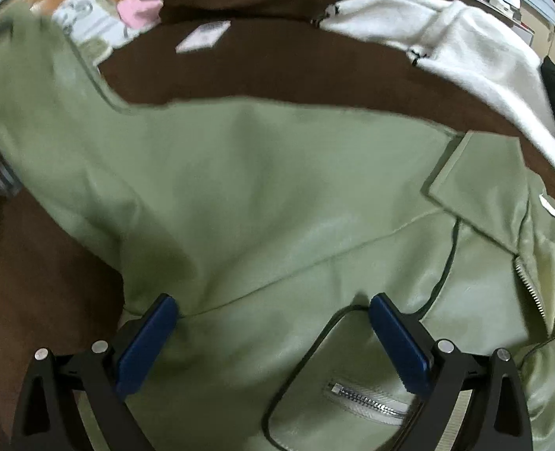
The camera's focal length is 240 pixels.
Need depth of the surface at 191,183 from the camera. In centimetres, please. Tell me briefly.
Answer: The camera is 15.3 centimetres from the surface at 191,183.
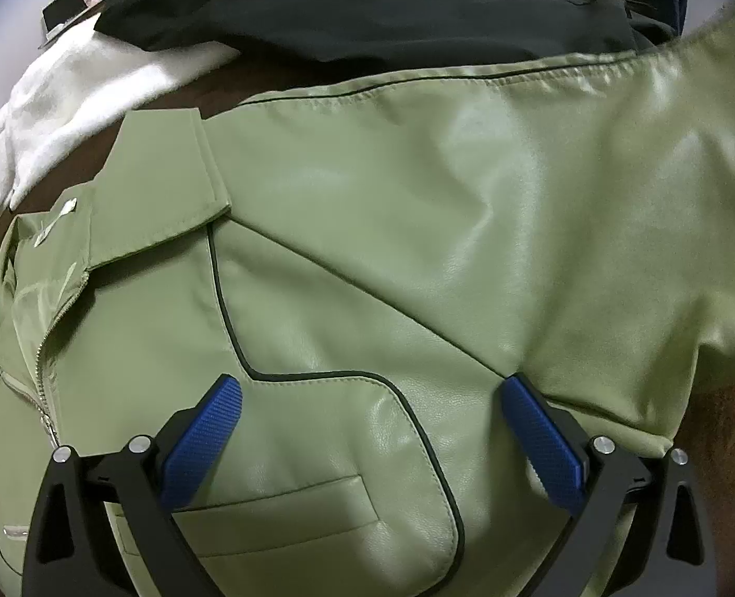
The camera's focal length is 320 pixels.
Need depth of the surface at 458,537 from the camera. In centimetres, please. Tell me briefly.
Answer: The camera is 9.1 centimetres from the surface at 458,537.
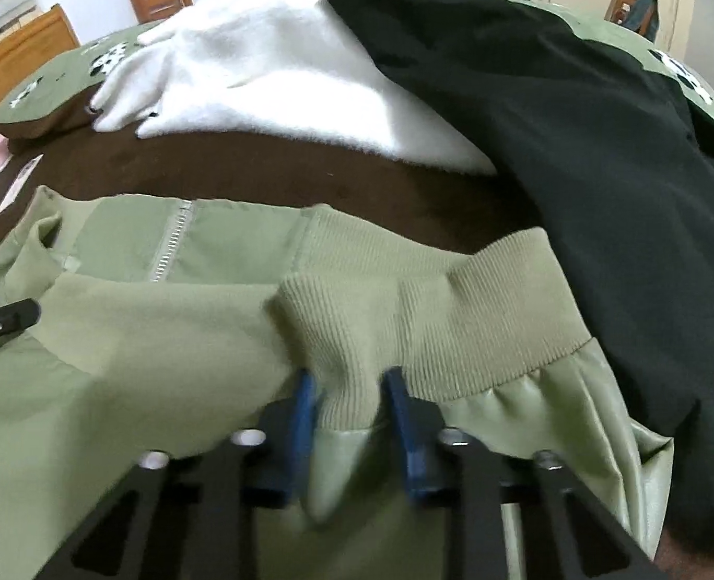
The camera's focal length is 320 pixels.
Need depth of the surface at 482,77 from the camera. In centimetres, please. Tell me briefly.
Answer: The camera is 17.9 centimetres from the surface at 482,77.
